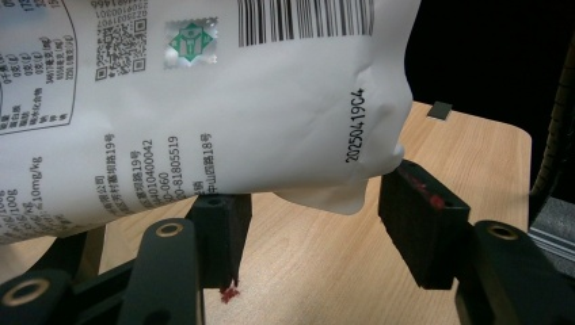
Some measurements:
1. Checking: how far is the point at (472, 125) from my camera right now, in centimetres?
32.3 cm
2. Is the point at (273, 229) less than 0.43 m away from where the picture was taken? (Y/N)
Y
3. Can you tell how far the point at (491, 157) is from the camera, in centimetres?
27.5 cm
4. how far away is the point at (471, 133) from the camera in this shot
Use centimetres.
31.0 cm
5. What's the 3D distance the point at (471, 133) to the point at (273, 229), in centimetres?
24.3 cm
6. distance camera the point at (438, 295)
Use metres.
0.166 m
